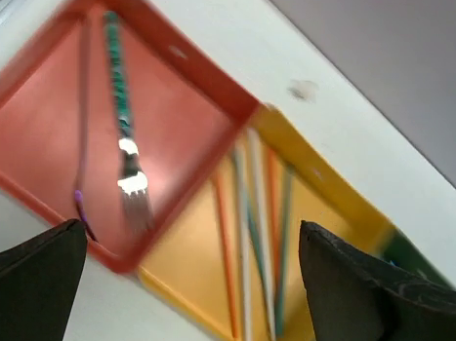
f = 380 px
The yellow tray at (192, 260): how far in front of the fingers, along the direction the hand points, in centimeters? I'd say 10.8 centimeters.
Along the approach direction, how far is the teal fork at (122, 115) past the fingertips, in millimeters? That'd be 208 millimeters.
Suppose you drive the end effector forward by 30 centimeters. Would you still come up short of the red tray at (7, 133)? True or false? false
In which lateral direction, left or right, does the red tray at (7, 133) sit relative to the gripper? Left, judging by the image.
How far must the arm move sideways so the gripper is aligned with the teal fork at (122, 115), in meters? That's 0.076 meters left.
